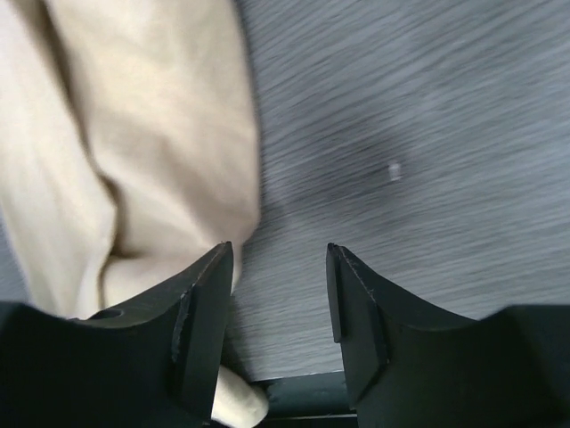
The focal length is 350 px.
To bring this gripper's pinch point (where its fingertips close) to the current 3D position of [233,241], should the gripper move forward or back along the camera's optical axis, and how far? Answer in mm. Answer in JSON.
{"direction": "forward", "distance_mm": 36}

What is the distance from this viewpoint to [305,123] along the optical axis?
15.9 centimetres

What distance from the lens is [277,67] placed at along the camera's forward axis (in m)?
0.156

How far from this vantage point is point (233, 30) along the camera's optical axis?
5.98 inches

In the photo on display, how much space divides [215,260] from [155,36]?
0.332 ft

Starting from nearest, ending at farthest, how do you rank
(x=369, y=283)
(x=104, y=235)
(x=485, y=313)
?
(x=369, y=283)
(x=485, y=313)
(x=104, y=235)

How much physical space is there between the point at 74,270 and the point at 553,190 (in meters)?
0.290

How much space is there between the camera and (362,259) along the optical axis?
0.168 meters

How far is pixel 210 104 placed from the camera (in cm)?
16.5

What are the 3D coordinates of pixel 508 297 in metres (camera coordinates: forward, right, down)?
(0.149, 0.096, 0.036)

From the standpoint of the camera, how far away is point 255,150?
0.559 ft

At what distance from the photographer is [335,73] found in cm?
14.8

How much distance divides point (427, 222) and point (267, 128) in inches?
3.34

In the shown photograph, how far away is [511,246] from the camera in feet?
0.468

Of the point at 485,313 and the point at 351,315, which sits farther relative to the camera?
the point at 485,313

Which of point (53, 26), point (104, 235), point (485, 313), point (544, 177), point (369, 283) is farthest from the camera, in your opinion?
point (104, 235)

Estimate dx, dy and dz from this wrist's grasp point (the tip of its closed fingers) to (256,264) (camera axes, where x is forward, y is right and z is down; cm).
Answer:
(4.4, -1.3, 1.0)

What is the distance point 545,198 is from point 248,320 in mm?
160

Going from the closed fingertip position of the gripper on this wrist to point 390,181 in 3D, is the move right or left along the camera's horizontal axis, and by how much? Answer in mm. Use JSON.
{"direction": "right", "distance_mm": 48}

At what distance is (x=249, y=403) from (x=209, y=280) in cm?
14.8

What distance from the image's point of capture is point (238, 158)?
173 millimetres

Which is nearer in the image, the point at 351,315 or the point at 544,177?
the point at 351,315

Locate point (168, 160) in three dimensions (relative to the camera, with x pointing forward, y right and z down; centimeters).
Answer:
(18.7, -6.3, -2.8)

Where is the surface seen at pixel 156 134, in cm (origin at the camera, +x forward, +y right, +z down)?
(18.4, -6.9, -4.2)

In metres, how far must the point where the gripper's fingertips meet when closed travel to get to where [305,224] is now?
0.031

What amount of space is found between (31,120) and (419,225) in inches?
9.24
